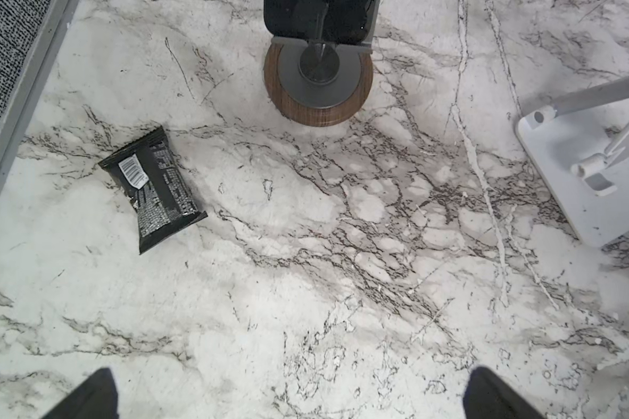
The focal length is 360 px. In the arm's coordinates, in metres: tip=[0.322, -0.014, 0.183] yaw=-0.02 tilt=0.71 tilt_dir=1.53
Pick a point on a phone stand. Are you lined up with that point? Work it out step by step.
Phone stand: pixel (317, 80)
Where the gripper would land if lowered vertically: (279, 320)
Error right in the picture ≈ 0.032 m
Error up in the picture ≈ 0.180 m
Picture right, in the arm's axes = (cos(yaw), sin(yaw)) = (cos(-0.02), sin(-0.02)) = (1.000, -0.020)
Picture up, in the arm's axes = (-sin(yaw), cos(yaw)) = (0.020, 1.000)
Move = error right * picture right + error up * picture up = 0.032 * (1.000, -0.020) + 0.180 * (0.020, 1.000) = (0.036, 0.179) m
Goal = tip + move = (0.322, -0.014) + (0.036, 0.179) = (0.358, 0.165) m
Distance to move = sqrt(0.036^2 + 0.179^2) = 0.183 m
Lined up (within 0.02 m)? 0.183 >= 0.02, so no
